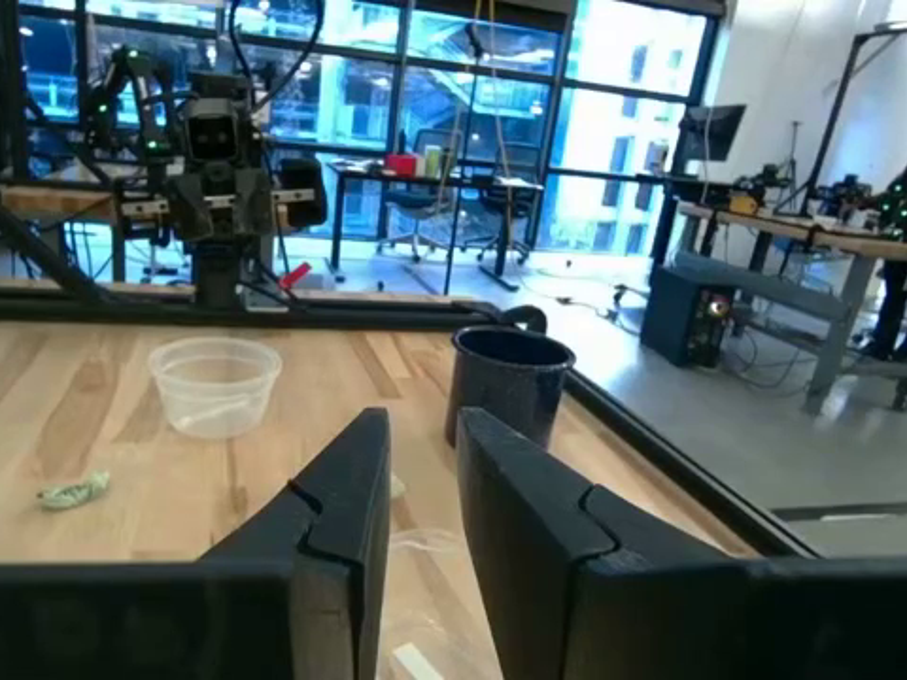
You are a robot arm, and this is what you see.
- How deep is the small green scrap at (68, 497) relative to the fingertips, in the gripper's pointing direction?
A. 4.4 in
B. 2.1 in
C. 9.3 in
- C
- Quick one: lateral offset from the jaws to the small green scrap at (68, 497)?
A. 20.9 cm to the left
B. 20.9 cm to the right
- A
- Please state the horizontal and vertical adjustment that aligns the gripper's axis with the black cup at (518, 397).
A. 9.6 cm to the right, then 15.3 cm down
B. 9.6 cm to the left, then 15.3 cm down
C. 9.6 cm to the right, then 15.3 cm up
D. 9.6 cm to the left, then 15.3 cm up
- A
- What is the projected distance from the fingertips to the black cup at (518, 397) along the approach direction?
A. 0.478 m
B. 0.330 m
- B
